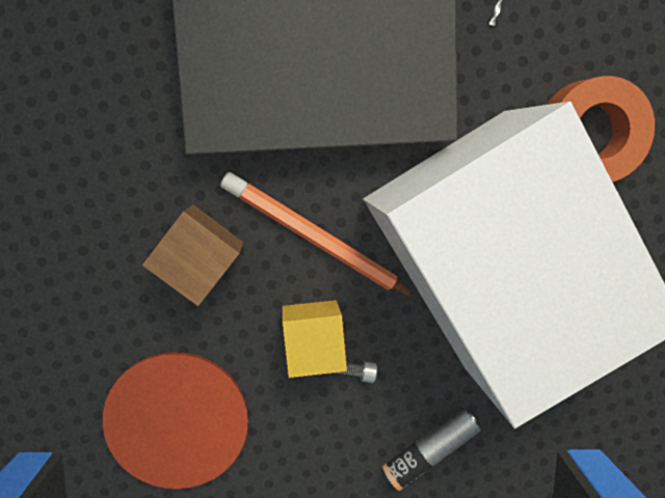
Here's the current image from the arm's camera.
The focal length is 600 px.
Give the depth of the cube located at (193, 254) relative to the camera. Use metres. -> 0.325
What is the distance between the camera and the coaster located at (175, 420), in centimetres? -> 37.5
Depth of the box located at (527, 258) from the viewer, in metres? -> 0.291
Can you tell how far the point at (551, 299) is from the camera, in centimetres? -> 29.6
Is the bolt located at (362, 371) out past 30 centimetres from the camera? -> Yep
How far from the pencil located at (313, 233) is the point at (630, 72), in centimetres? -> 21.3
